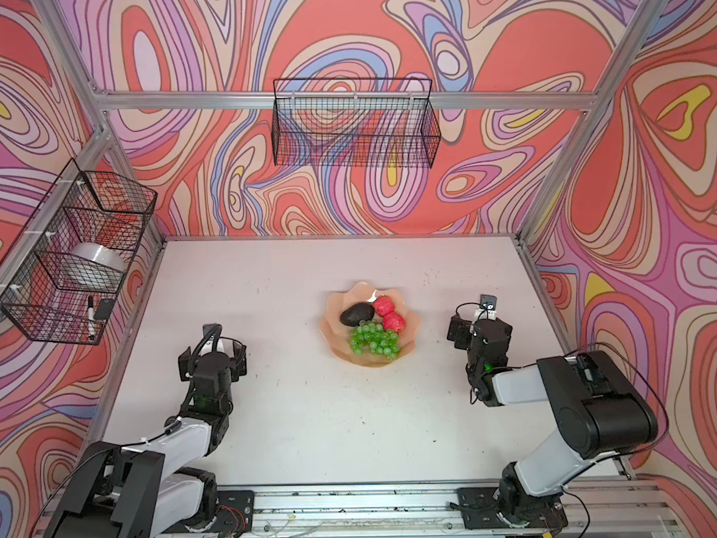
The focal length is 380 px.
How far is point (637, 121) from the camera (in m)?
0.83
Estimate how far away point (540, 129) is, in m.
1.01
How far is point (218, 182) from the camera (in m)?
1.12
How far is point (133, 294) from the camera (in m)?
1.13
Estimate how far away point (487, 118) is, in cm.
99.2
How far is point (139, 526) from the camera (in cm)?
42.4
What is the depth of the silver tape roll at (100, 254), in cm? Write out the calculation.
Edges: (74, 245), (126, 262)
Actual size ≈ 10.6 cm
Apparent size = √((126 − 74)² + (262 − 245)²) = 55 px
Depth = focal length × actual size / apparent size = 380 × 10.6 / 55 = 73.2 cm
